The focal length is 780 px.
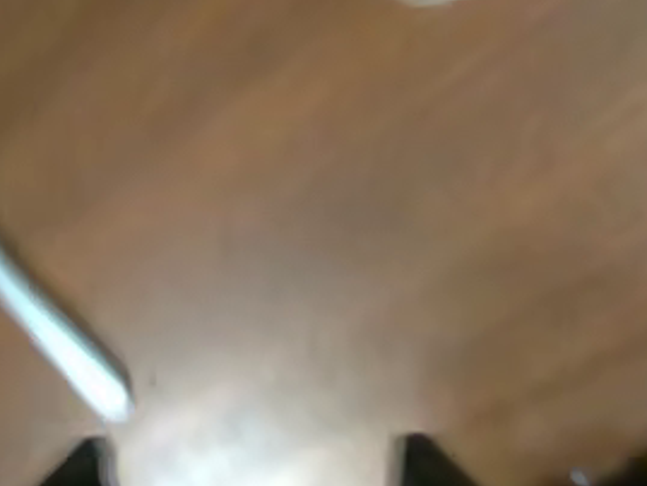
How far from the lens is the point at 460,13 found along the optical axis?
0.318 m

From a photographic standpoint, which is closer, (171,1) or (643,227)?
(171,1)

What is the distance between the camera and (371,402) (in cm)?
39.7

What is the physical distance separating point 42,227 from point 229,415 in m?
0.135

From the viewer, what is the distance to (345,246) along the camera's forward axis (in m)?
0.364

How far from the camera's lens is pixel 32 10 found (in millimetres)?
330

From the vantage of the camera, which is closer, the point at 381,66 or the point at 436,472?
the point at 436,472

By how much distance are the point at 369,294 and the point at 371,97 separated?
0.310 ft

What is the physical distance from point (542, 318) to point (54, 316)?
23.6 centimetres

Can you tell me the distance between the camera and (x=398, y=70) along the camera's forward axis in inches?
12.97

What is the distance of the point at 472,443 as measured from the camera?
1.316 ft

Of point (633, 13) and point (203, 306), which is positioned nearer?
point (633, 13)

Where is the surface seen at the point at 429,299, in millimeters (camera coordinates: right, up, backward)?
(48, -26, -371)

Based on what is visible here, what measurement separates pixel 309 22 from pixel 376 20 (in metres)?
0.028

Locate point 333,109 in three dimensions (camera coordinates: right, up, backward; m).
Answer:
(0.004, 0.058, -0.338)

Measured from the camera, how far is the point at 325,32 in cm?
32.5

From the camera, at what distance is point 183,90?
0.340 meters

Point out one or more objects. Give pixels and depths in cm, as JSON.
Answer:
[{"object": "white utensil", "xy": [8, 294], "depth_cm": 38.7}]
